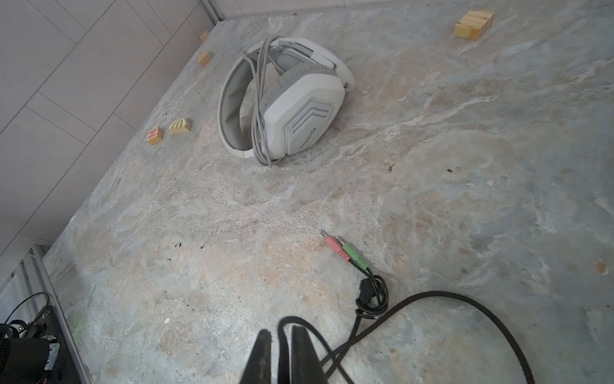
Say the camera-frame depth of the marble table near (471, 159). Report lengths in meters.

0.278 m.

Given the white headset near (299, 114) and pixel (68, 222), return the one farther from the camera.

Pixel (68, 222).

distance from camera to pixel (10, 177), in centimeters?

44.8 cm.

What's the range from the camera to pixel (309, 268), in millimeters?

279 mm.

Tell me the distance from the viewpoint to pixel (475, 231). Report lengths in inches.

9.7 in.

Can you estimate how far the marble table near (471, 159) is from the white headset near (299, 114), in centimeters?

18.9 cm.

